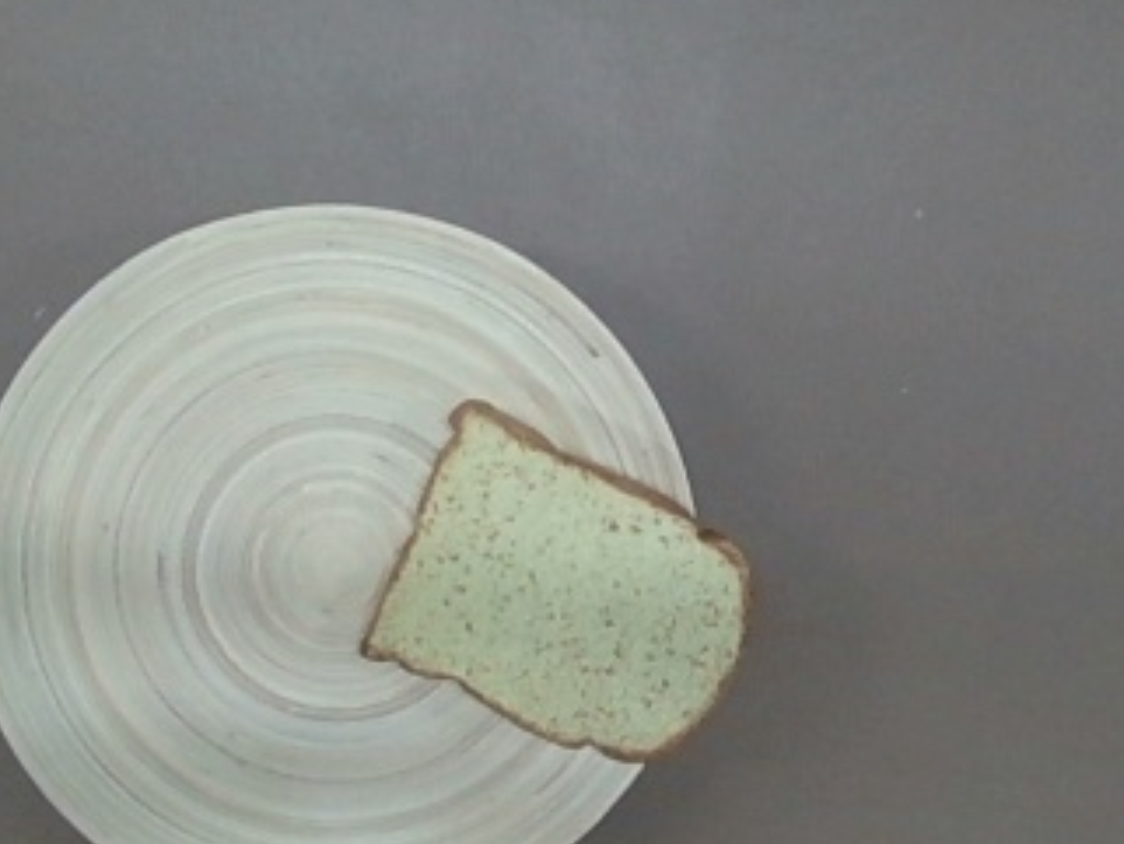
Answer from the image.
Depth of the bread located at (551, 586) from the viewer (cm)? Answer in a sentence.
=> The distance from the camera to the bread located at (551, 586) is 54.7 cm.
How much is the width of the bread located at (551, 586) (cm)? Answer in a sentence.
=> The true width of the bread located at (551, 586) is 13.9 cm.
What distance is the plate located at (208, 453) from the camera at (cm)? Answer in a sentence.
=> Measured from the camera, the plate located at (208, 453) is 56.8 cm away.
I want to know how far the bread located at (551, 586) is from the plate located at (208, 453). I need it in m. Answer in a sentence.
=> The actual distance between the bread located at (551, 586) and the plate located at (208, 453) is close to 0.154 m.
